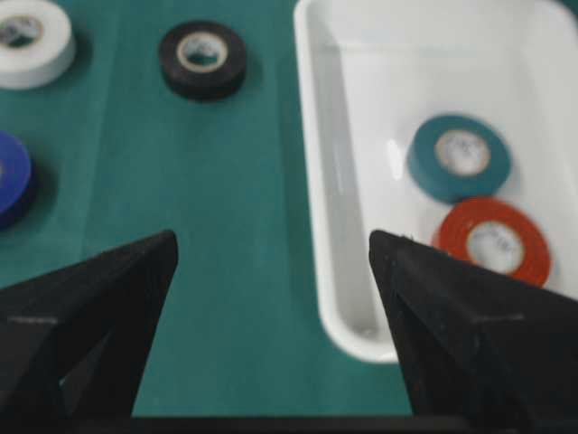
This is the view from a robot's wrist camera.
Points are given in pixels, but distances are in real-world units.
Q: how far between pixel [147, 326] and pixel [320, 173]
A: 24.5 cm
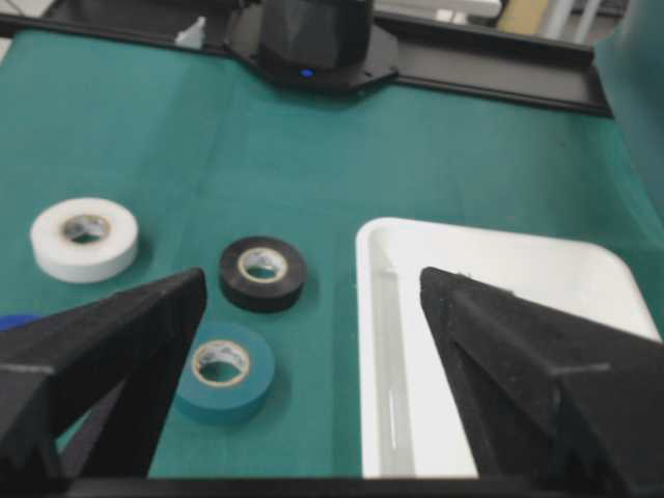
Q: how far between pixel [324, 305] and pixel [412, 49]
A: 47.4 cm
